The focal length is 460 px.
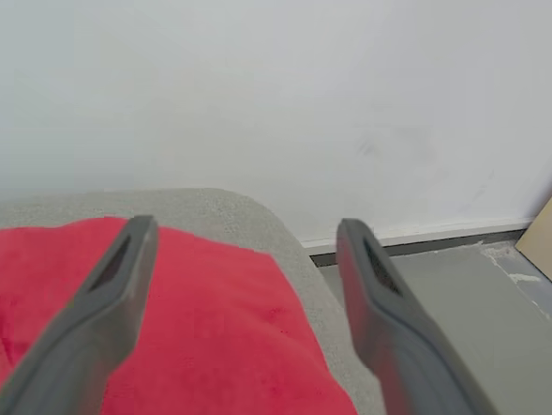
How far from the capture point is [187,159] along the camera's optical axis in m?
0.605

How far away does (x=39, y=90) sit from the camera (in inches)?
18.28

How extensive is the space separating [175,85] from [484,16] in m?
0.453

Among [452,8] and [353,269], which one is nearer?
[353,269]

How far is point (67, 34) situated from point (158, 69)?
10.3cm

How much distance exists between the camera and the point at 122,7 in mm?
441

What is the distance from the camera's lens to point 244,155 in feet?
2.103

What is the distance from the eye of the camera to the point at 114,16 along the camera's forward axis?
0.444m

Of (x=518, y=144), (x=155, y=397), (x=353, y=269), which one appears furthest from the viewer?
(x=518, y=144)

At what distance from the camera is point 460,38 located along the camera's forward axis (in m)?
0.662

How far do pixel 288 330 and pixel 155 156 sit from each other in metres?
0.356

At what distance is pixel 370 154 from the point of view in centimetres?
75.2

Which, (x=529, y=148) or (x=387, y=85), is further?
(x=529, y=148)

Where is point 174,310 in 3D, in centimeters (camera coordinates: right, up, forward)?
(-5.6, -5.7, 26.3)

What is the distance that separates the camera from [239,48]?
1.724ft

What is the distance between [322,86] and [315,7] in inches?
4.47

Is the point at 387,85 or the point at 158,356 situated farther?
the point at 387,85

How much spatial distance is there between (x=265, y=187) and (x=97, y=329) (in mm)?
630

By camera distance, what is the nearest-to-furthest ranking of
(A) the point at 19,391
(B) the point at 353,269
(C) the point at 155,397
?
(A) the point at 19,391
(B) the point at 353,269
(C) the point at 155,397

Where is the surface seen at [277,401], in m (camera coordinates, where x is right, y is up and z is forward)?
(0.001, -0.098, 0.246)

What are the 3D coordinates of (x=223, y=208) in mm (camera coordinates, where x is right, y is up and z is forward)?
(-52, -1, 464)

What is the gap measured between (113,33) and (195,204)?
0.196 metres

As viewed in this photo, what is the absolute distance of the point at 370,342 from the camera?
8.4 cm
